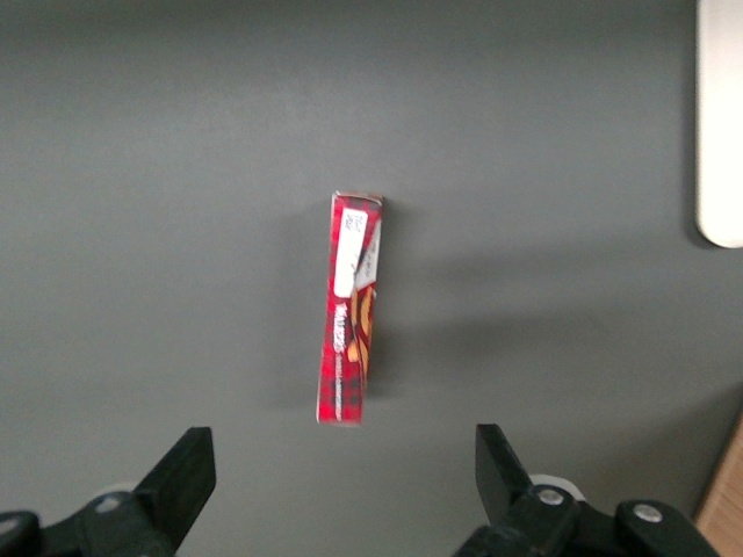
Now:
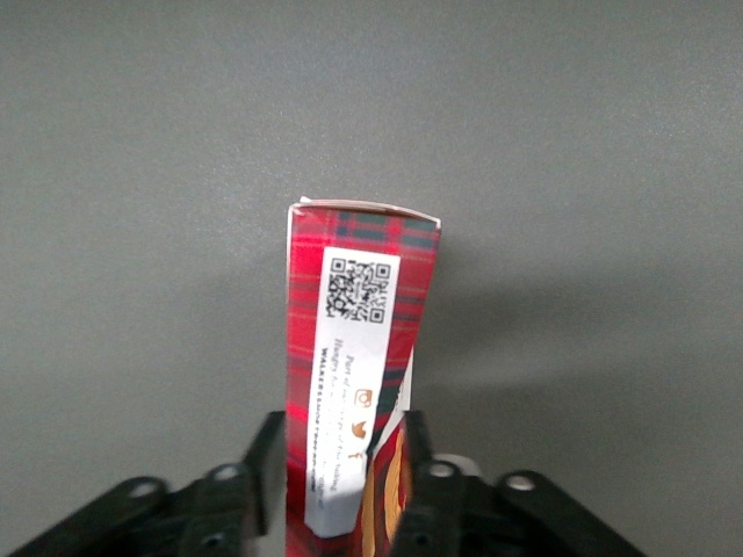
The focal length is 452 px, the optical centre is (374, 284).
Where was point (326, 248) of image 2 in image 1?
[344, 209]
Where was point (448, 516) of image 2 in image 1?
on the gripper
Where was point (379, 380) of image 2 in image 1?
[357, 251]
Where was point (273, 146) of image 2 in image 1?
[318, 156]
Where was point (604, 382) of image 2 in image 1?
[462, 272]
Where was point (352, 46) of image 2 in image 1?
[356, 112]
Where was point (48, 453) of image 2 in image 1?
[206, 292]
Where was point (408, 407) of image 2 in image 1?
[373, 278]
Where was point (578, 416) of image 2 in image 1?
[450, 287]
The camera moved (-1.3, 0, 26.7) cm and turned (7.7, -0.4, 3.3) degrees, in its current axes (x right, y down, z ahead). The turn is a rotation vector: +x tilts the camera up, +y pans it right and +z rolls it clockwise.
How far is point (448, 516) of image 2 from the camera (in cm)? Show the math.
Same point in image 1: it moves with the camera, so can't triangulate
Depth by eye ~ 9.1 cm
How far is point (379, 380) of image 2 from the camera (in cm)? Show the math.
Same point in image 1: (357, 251)
Lens distortion: small
With the camera's turn undone = (357, 251) rotated by (-7.7, 0.4, -3.3) degrees = (360, 313)
Parallax in y = 313 - 380 = -67 px
Pixels from centre = 313 - 284 = 29 px
Depth = (focal length * move down - pixels from centre * move ahead) / parallax = (452 * 0 - 29 * 26.7) / (-67) = (0 - 774.3) / (-67) = -774.3 / (-67) = 11.6 cm
